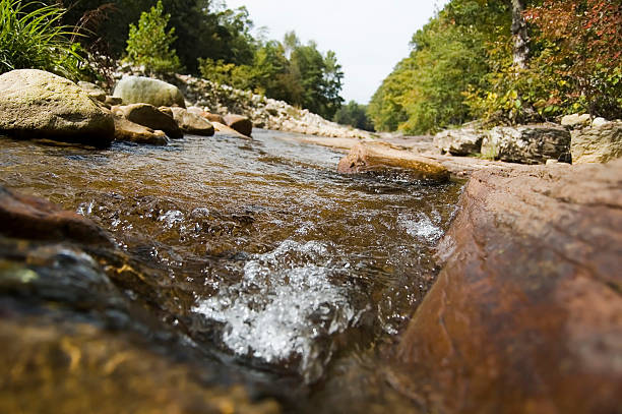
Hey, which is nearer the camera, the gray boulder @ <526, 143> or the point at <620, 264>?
The point at <620, 264>.
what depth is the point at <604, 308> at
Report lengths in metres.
1.006 metres.
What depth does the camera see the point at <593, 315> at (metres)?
1.002 metres.
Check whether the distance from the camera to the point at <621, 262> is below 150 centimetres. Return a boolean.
True
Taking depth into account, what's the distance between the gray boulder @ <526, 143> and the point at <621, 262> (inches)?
147.2 inches.
